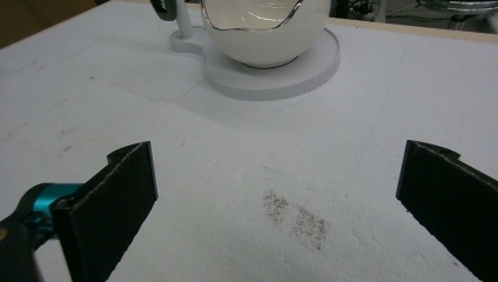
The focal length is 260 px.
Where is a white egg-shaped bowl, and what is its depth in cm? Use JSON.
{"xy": [263, 32], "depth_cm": 23.1}
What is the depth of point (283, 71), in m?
0.282
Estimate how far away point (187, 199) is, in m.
0.202
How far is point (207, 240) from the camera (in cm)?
17.7
